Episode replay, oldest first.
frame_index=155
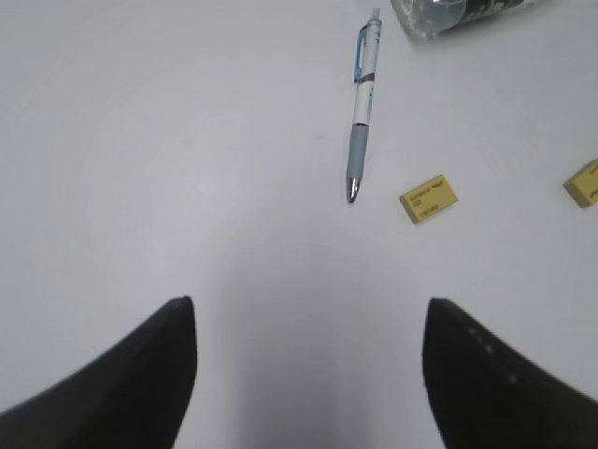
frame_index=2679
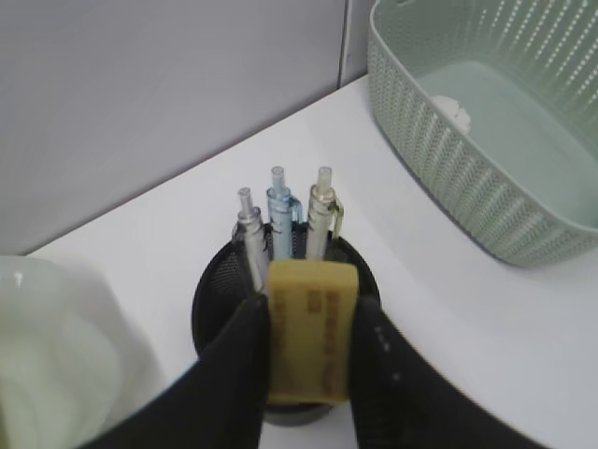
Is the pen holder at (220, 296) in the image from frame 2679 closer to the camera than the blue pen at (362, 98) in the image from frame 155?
Yes

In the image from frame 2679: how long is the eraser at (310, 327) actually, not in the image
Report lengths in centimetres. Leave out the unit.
3.5

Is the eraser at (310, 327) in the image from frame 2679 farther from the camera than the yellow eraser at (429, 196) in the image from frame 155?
No

